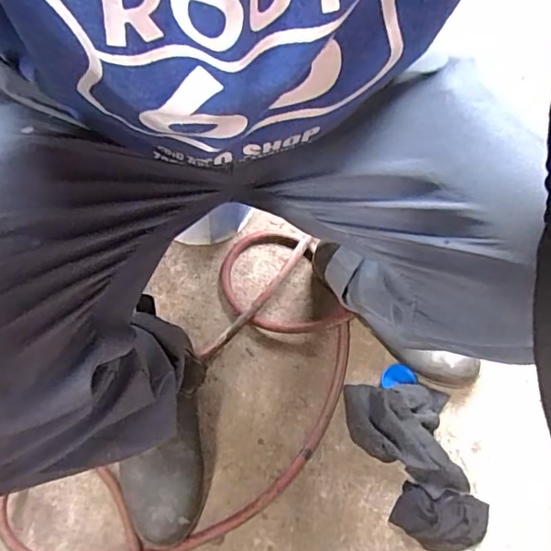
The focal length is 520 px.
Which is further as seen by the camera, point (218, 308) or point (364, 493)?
point (218, 308)

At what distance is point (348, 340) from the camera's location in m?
0.700

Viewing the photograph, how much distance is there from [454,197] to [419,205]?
0.074ft

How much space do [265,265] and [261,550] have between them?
368mm

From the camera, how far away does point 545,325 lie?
0.829 feet

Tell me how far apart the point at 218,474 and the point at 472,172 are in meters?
0.479

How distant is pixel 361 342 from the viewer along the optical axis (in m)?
0.707

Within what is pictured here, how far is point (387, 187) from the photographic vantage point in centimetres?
35.3

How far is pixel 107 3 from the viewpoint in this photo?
172 mm

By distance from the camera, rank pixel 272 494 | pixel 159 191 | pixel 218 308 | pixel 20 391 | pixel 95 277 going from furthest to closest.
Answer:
pixel 218 308 > pixel 272 494 > pixel 159 191 > pixel 95 277 > pixel 20 391

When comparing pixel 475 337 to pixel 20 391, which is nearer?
pixel 20 391

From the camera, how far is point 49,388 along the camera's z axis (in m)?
0.268

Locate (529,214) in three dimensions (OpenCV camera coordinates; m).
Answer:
(0.141, -0.034, 0.296)

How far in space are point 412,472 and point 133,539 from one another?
0.345m

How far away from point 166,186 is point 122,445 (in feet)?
0.687

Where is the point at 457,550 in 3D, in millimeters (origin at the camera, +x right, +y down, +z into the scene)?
(215, 324, 608)

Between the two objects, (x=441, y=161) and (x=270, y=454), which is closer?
(x=441, y=161)

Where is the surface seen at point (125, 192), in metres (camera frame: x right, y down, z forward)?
(-0.105, -0.057, 0.362)

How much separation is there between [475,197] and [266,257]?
45.4 centimetres

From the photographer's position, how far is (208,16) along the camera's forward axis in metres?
0.182

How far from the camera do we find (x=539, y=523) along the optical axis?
0.625m

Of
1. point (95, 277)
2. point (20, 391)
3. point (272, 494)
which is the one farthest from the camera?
point (272, 494)

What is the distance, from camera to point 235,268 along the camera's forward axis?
0.741 m
